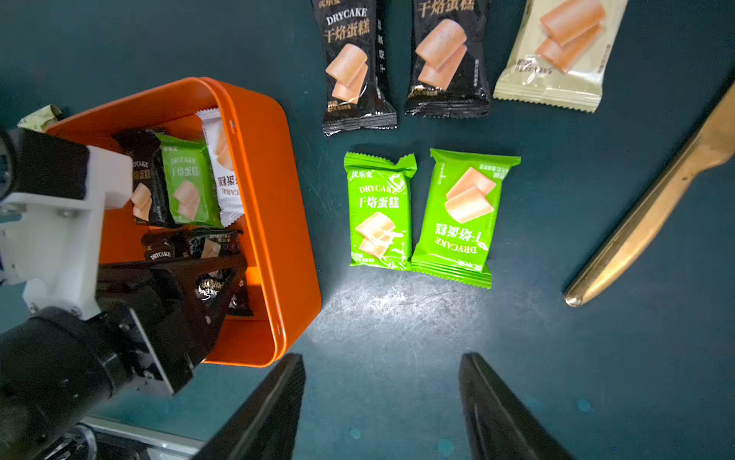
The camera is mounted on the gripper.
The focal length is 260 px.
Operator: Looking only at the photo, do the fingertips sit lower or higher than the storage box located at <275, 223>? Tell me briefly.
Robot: The fingertips are lower in the photo.
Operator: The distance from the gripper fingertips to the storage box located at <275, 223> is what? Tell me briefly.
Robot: About 12.5 centimetres from the storage box located at <275, 223>.
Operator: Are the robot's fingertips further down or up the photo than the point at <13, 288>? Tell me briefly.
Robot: The robot's fingertips are further down in the photo.
